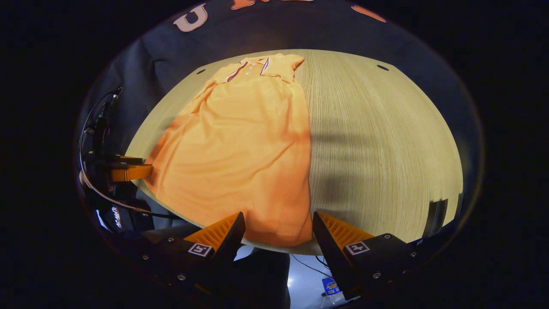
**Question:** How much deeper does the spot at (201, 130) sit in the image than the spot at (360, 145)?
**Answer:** 0.048 metres

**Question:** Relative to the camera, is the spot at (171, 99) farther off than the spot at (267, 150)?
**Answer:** yes

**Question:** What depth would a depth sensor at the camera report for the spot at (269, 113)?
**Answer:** 0.205 metres

